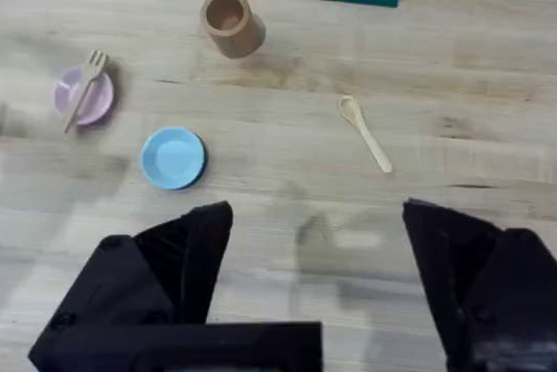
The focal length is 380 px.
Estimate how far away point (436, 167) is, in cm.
46.6
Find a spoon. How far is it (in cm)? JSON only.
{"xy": [365, 132], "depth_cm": 46.9}
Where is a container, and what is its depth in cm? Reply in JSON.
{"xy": [231, 25], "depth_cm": 47.0}
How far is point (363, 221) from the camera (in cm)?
46.0
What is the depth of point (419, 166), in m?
0.466
